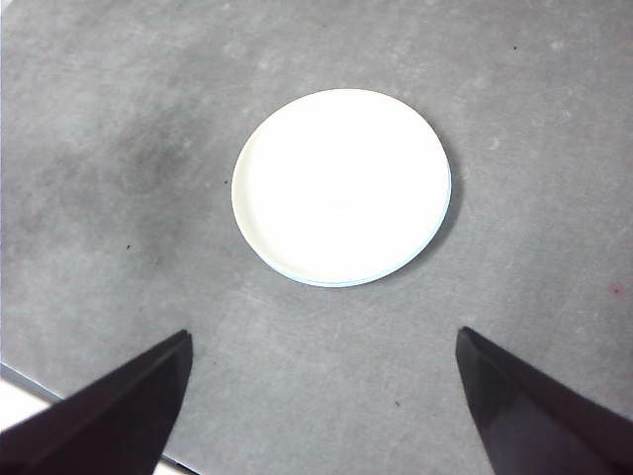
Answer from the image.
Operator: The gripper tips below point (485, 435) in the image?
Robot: No.
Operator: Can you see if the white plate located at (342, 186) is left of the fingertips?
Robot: no
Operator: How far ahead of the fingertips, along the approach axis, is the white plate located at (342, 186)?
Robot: I'd say 32.7 centimetres.
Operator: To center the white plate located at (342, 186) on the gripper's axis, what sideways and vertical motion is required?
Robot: It's 1.8 centimetres to the right and 4.2 centimetres down.
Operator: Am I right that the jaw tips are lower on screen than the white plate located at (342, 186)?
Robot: Yes.
